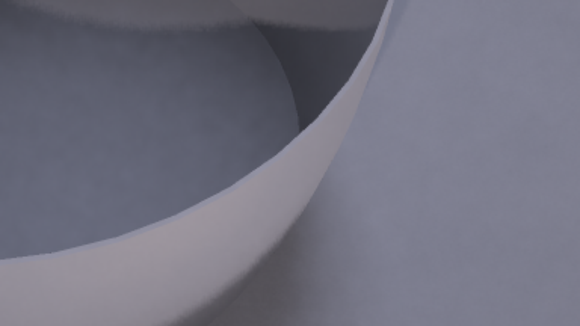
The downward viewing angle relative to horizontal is 56 deg.
